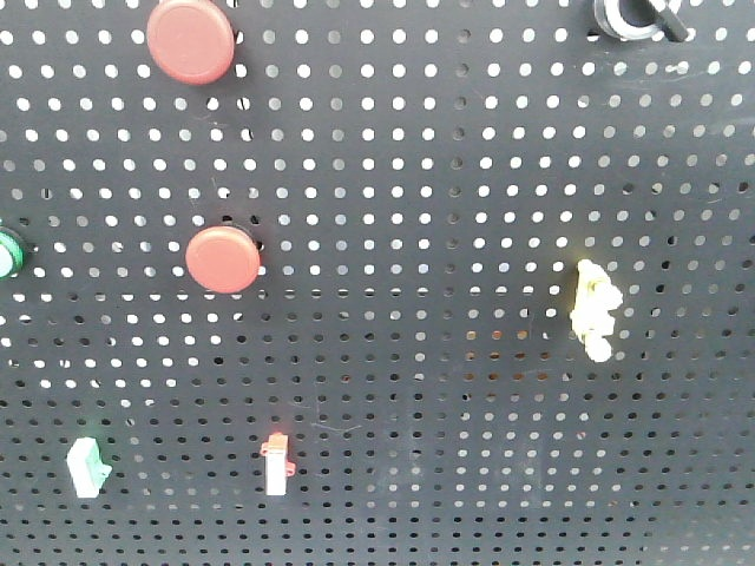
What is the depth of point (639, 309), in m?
0.357
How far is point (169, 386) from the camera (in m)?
0.373
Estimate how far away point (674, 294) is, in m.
0.351
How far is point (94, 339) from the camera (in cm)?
35.8
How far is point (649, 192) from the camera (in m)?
0.322
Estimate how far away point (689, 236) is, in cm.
33.5
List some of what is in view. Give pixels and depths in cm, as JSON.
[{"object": "yellow-white contact block", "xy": [597, 296], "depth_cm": 30.9}, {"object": "red-white contact block", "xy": [278, 467], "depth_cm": 38.3}, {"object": "black perforated pegboard panel", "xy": [283, 282], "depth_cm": 34.2}, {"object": "green-white contact block", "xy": [86, 467], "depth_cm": 38.1}, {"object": "green push button", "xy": [12, 252], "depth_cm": 31.6}]
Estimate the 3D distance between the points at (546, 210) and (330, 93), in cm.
13.4
